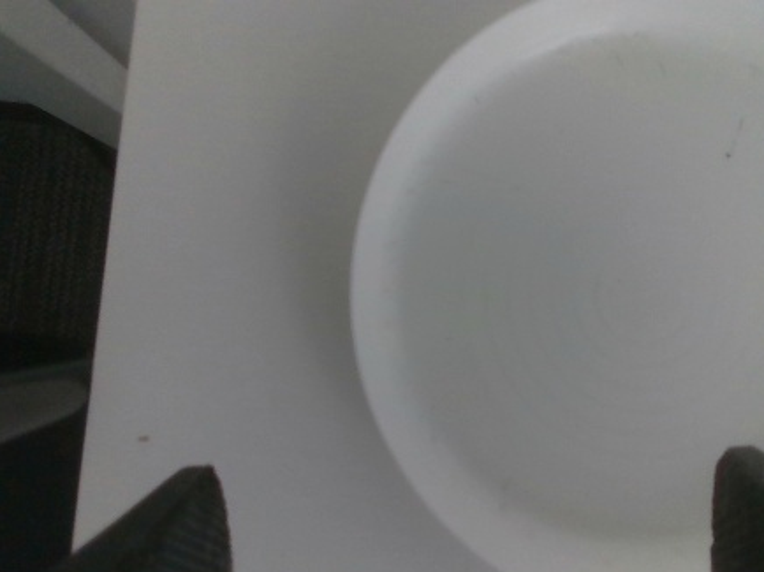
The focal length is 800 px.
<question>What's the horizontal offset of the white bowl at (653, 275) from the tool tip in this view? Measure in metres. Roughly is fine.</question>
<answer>right: 0.06</answer>
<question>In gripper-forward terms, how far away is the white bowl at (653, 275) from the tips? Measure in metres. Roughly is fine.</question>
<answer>0.15</answer>
